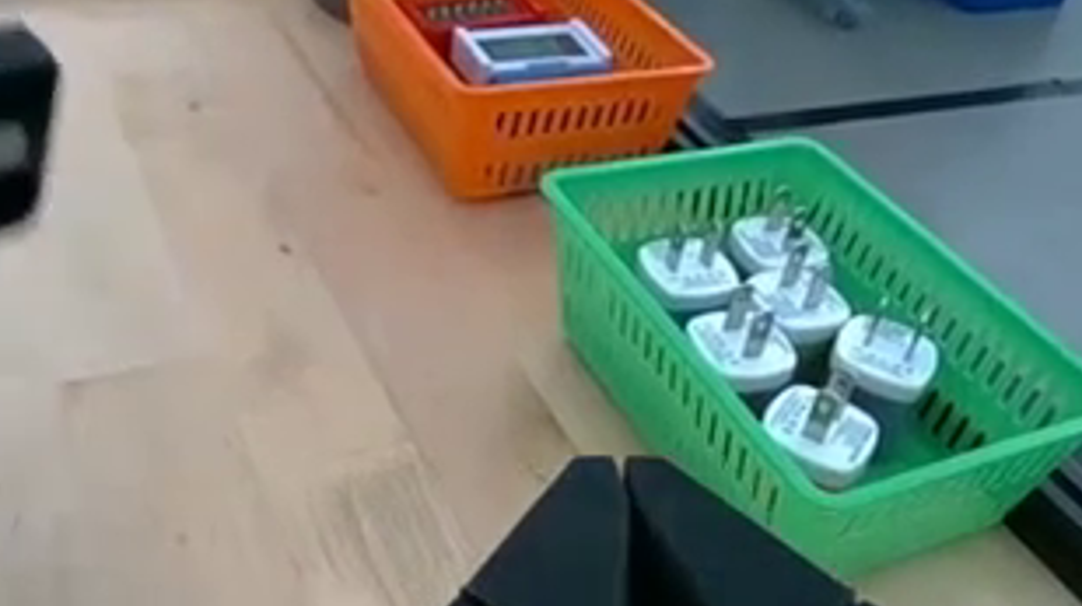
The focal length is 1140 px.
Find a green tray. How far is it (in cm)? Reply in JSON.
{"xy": [1017, 404], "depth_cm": 33.8}
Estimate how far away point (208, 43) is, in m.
0.54
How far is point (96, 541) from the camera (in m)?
0.30
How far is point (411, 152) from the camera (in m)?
0.48
